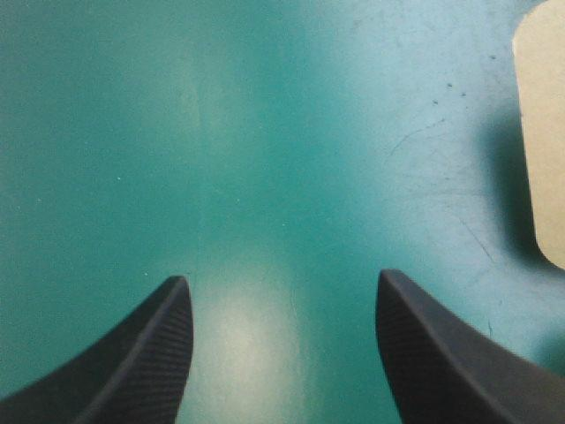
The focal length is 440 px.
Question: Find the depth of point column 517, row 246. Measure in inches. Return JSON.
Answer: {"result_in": 9.8}

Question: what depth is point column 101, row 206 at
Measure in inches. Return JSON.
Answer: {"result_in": 13.5}

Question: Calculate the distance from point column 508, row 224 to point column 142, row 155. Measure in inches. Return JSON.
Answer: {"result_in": 10.1}

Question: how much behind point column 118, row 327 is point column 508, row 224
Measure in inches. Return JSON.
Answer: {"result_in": 6.4}

